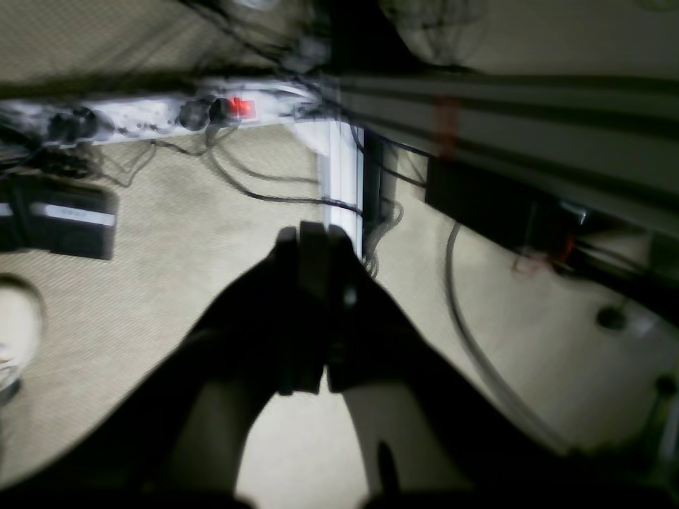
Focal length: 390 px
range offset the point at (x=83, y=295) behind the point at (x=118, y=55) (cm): 7.8
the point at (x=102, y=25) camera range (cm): 33.3
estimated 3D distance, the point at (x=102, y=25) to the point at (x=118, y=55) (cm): 2.7
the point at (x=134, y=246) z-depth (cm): 41.5
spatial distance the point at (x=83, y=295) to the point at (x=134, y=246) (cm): 8.8
